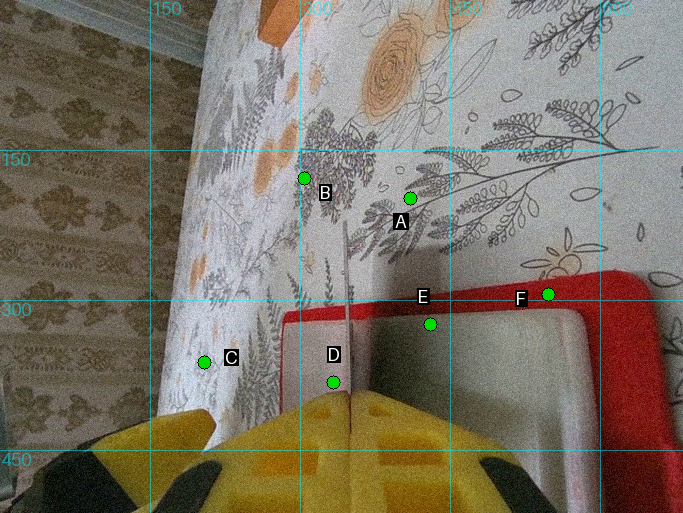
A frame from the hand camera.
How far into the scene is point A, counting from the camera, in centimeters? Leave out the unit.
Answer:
14.2
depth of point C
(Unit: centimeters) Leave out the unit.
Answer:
36.2
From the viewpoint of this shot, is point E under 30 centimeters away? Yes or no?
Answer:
yes
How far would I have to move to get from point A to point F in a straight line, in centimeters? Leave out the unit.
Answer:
6.5
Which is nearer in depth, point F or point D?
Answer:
point F
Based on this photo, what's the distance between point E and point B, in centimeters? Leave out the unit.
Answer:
13.7
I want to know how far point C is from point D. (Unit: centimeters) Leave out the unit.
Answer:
25.6
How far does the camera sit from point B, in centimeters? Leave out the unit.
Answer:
22.5
